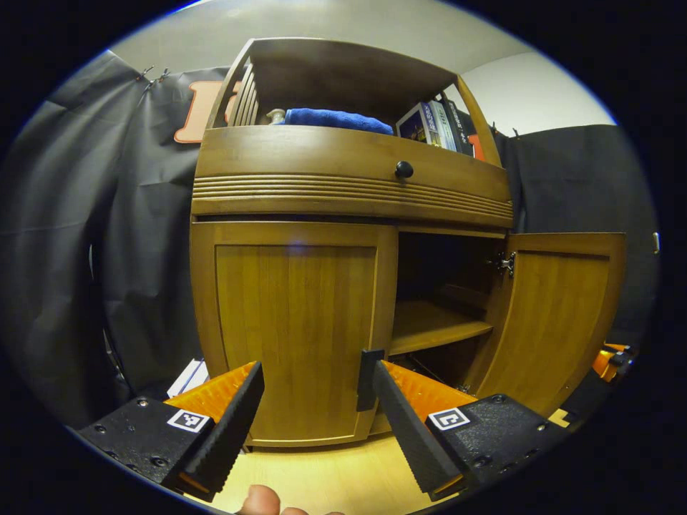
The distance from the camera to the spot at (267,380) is 26.9 cm.
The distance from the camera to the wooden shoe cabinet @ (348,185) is 27.1 cm.
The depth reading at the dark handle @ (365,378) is 28.6 cm.
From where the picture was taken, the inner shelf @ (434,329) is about 38.2 cm away.
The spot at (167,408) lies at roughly 5.3 cm from the camera.
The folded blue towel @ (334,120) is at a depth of 28.7 cm.
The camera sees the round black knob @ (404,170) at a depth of 27.7 cm.
